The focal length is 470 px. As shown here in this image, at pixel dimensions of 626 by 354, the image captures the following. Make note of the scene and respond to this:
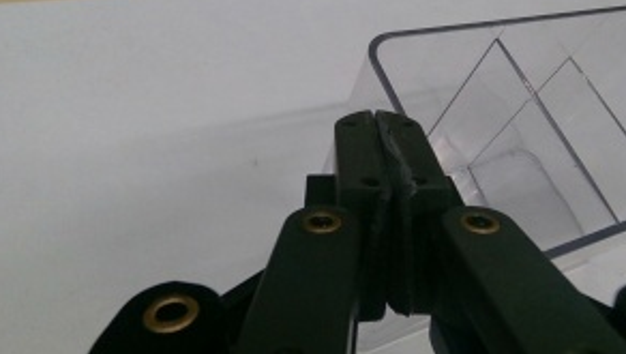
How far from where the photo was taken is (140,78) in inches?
8.42

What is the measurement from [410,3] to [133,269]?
206 mm

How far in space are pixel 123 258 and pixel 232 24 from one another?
127 millimetres

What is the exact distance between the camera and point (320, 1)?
0.256 metres

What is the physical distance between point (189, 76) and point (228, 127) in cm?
3.3

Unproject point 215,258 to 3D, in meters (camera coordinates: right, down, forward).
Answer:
(-0.037, 0.031, 0.182)

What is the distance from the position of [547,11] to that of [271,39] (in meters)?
0.186

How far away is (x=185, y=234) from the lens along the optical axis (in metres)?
0.184

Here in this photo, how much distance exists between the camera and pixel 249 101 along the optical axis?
0.217 meters

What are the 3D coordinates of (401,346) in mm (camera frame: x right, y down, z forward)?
(34, 63, 177)

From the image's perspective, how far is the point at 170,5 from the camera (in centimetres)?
23.7

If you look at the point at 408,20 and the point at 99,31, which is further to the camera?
the point at 408,20

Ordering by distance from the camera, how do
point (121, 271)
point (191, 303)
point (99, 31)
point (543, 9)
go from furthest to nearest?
1. point (543, 9)
2. point (99, 31)
3. point (121, 271)
4. point (191, 303)

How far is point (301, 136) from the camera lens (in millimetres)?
213

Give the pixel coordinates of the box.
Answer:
(584,125)

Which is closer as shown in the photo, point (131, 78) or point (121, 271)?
point (121, 271)

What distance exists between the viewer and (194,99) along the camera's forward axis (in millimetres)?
213

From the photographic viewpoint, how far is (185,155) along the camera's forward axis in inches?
7.87
